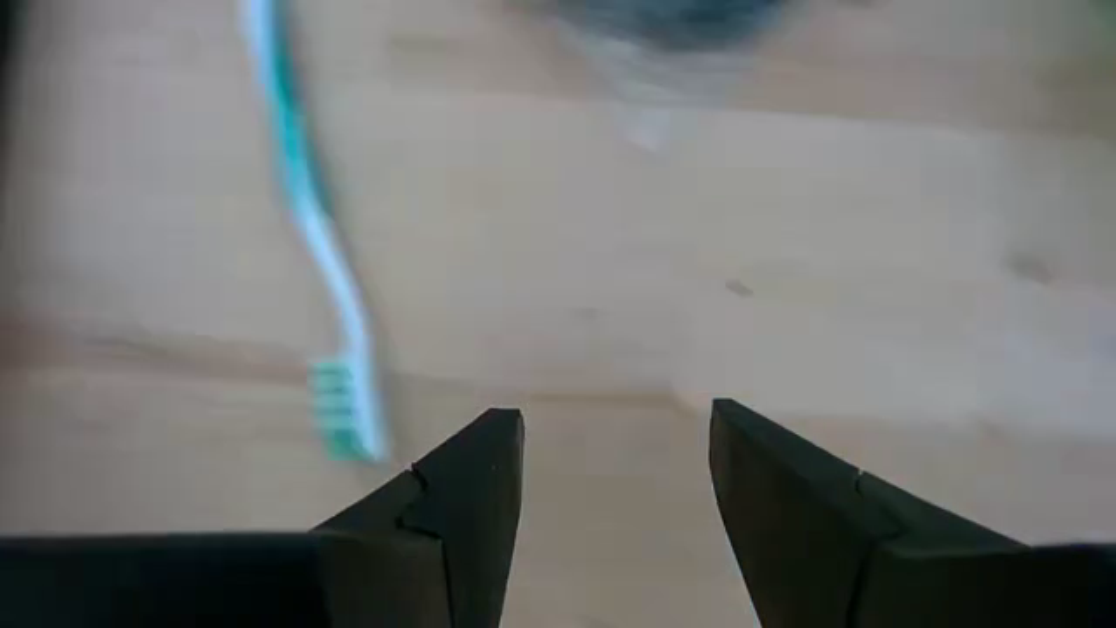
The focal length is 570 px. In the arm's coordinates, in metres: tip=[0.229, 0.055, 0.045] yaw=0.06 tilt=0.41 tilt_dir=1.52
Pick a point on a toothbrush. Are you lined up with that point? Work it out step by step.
Toothbrush: pixel (342, 375)
Where the gripper would land: (585, 393)
Error right in the picture ≈ -0.077 m
Error up in the picture ≈ 0.006 m
Picture right, in the arm's axes = (cos(yaw), sin(yaw)) = (cos(0.06), sin(0.06)) = (0.998, 0.060)
Picture up, in the arm's axes = (-sin(yaw), cos(yaw)) = (-0.060, 0.998)
Move = error right × picture right + error up × picture up = -0.077 × (0.998, 0.060) + 0.006 × (-0.060, 0.998) = (-0.077, 0.001) m
Target = tip + move = (0.229, 0.055) + (-0.077, 0.001) = (0.152, 0.056) m
Distance to move = √((-0.077)² + 0.001²) = 0.077 m
Lined up (within 0.02 m)? 0.077 ≥ 0.02, so no
